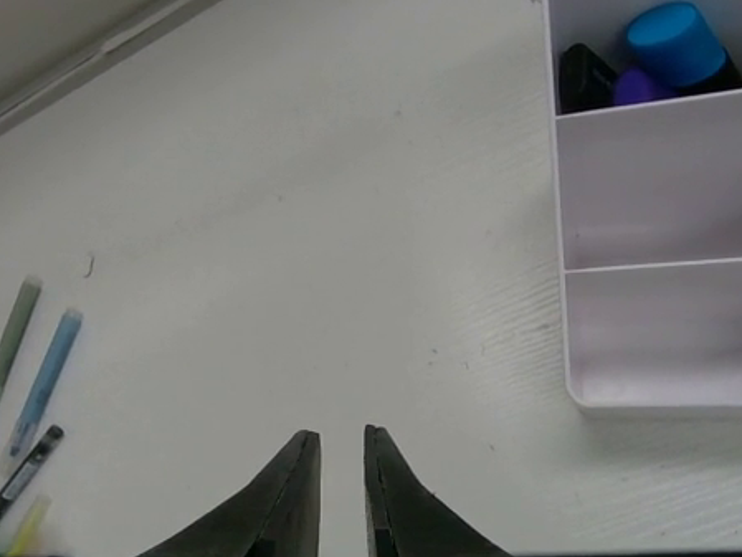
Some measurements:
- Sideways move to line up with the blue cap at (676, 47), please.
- 11.7 centimetres to the right, approximately.
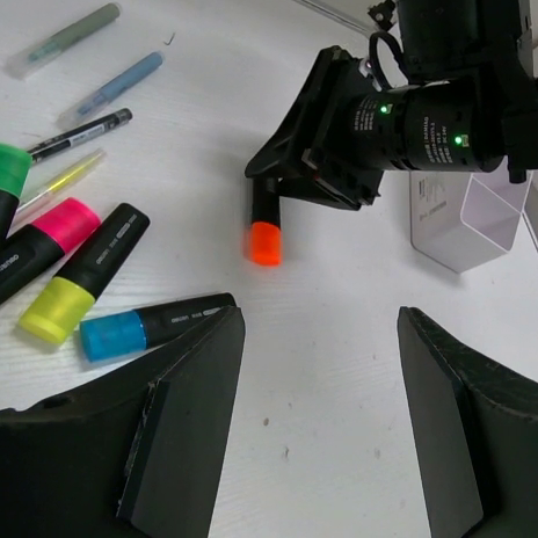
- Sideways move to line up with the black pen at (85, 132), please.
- 17.0 centimetres to the left, approximately.
